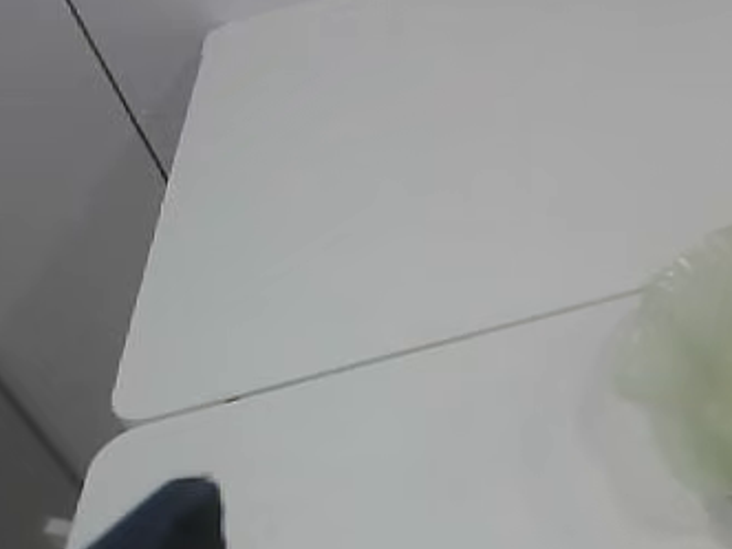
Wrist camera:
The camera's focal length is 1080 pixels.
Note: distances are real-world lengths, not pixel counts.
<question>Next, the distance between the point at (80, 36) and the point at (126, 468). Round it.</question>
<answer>0.66 metres</answer>
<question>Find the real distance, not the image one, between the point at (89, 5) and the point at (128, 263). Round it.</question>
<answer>0.34 metres</answer>
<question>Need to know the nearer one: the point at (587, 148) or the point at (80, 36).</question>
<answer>The point at (587, 148)</answer>
